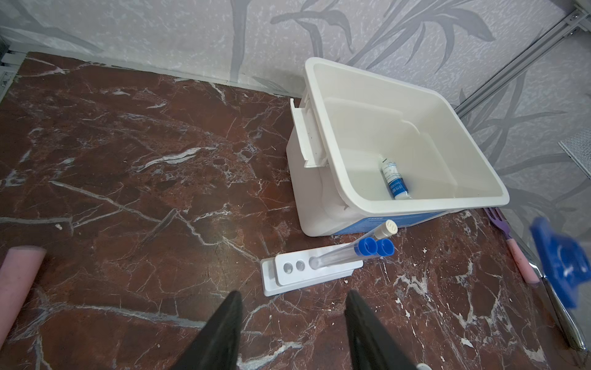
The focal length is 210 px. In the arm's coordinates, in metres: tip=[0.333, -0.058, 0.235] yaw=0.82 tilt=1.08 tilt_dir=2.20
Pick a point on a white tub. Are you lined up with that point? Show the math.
White tub: pixel (432, 207)
Going straight down, the gripper lands at: (234, 322)
Offset right in the image ≈ 0.198 m
Offset up in the image ≈ 0.106 m
Image right, in the arm's axes = (cos(yaw), sin(yaw)) = (cos(0.82), sin(0.82)) = (0.682, 0.731)
Image up, in the arm's axes = (-sin(yaw), cos(yaw)) = (-0.731, 0.682)
Move = offset right × image right + offset up × image up = 0.198 × (0.682, 0.731) + 0.106 × (-0.731, 0.682) = (0.058, 0.217) m
Goal = tip + move = (0.333, -0.058) + (0.058, 0.217) = (0.391, 0.159) m
Distance to move = √(0.058² + 0.217²) = 0.225 m
Lined up (within 0.02 m)? 0.225 ≥ 0.02, so no
